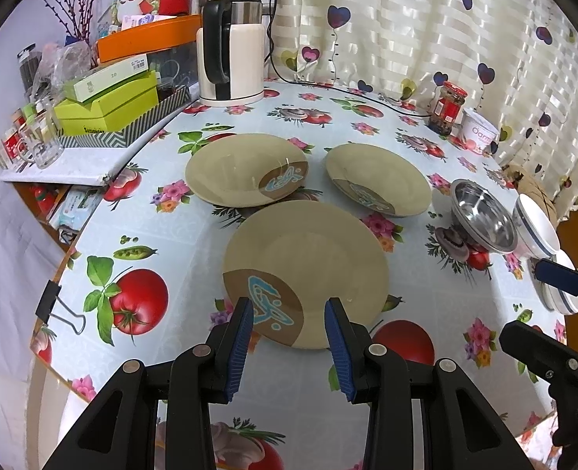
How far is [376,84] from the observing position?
53.8cm

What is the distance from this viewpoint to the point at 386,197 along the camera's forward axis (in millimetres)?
277

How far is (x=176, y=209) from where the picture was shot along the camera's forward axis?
0.252 meters

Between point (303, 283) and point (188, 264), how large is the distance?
108 millimetres

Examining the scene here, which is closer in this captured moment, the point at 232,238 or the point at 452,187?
the point at 232,238

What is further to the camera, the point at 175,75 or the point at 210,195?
the point at 175,75

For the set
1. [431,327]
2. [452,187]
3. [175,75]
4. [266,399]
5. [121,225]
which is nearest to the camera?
[266,399]

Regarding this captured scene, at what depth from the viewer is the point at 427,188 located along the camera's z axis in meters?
0.284

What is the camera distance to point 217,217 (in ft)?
0.816

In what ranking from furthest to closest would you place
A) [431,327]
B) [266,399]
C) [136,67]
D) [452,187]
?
1. [136,67]
2. [452,187]
3. [431,327]
4. [266,399]

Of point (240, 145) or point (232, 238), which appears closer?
point (232, 238)

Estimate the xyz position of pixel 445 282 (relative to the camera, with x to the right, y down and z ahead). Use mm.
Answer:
(171, 50, 219)

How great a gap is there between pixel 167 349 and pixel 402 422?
18.2cm

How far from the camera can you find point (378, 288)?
0.199m

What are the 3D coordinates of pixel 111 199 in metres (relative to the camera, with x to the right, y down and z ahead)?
(-0.238, -0.050, 0.255)

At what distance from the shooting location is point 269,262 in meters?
0.216

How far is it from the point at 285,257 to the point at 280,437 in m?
0.156

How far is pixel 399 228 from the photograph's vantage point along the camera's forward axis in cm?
25.9

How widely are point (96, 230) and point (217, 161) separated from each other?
7.12 inches

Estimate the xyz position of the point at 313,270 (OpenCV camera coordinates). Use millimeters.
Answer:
(22, 32, 214)

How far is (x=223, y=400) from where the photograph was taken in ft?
0.202

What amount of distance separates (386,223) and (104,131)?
19.49 inches

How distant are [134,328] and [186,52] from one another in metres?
0.636
